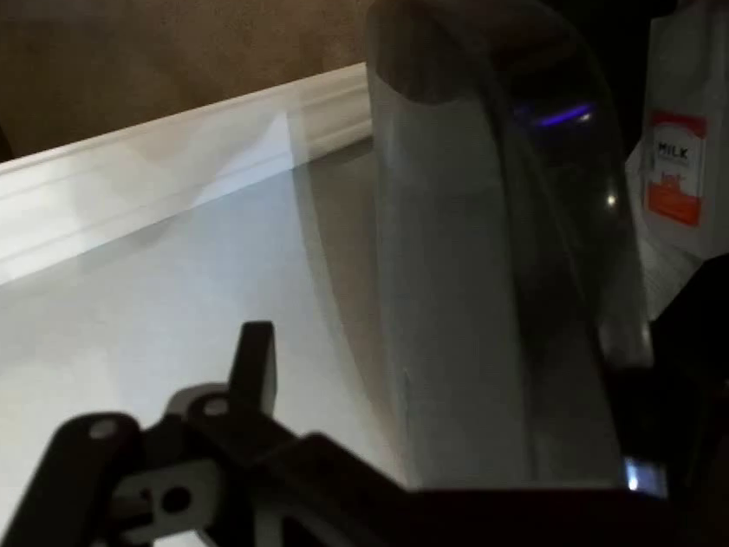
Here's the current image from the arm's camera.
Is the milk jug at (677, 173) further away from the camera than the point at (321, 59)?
nope
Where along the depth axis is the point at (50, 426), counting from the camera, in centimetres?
35.6 cm
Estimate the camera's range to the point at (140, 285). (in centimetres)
39.6 cm
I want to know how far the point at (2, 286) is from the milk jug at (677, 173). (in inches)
21.3 in
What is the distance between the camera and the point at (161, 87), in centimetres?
143.5 cm
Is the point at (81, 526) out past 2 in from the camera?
yep
